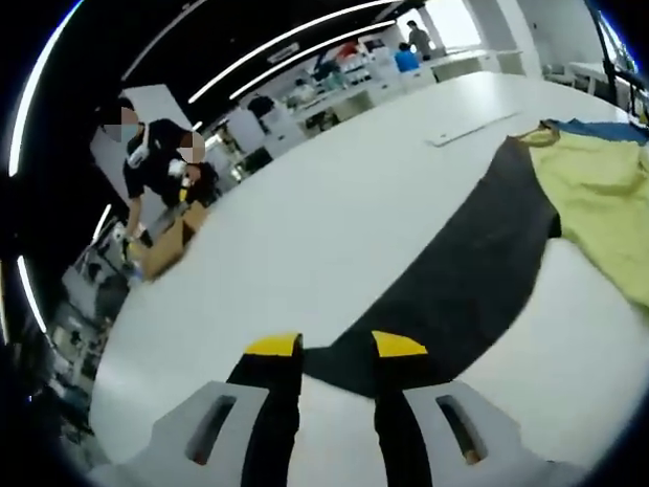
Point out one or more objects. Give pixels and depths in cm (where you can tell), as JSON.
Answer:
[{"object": "yellow garment", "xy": [607, 198]}, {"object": "dark grey mat", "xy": [471, 266], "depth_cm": 16.8}, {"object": "cardboard box", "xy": [162, 245], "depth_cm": 68.5}, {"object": "thin white strip", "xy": [471, 128], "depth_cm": 33.1}, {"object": "blue mat", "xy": [607, 130]}, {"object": "white table", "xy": [335, 203], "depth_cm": 37.1}]

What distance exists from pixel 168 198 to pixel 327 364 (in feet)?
3.979

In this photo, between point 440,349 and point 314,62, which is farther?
point 314,62

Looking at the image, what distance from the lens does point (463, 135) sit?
0.326 m

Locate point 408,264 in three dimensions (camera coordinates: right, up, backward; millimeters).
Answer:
(84, -21, -211)

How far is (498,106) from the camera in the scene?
1.131ft

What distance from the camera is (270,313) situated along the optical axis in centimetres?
26.2

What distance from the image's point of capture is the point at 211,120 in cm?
494.4

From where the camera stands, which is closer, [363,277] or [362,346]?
[362,346]

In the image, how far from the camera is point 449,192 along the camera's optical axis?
0.249 metres

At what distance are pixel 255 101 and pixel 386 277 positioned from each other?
4.434m

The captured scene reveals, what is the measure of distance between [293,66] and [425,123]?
630.1 cm

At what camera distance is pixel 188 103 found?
3667mm

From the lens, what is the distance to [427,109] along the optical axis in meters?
0.515

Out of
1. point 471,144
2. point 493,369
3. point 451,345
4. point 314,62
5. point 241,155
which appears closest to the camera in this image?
point 493,369

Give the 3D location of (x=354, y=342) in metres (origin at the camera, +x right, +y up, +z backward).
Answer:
(0.026, -0.087, -0.181)

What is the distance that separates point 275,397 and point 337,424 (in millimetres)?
116

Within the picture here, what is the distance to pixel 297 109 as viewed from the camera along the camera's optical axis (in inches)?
176.21
